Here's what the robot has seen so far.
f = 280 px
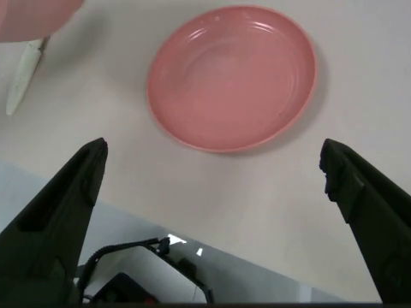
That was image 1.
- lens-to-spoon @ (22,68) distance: 14 inches
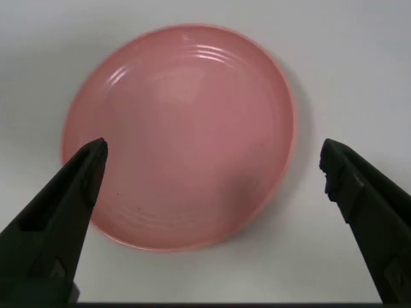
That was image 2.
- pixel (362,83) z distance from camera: 8 inches
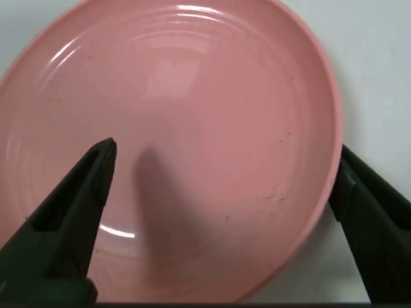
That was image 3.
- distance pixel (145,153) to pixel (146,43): 2 inches
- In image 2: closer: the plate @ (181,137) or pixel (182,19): the plate @ (181,137)
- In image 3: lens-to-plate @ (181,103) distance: 5 inches
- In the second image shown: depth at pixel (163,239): 7 inches
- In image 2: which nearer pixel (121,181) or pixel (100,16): pixel (121,181)
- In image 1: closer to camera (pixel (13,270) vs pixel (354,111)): pixel (13,270)
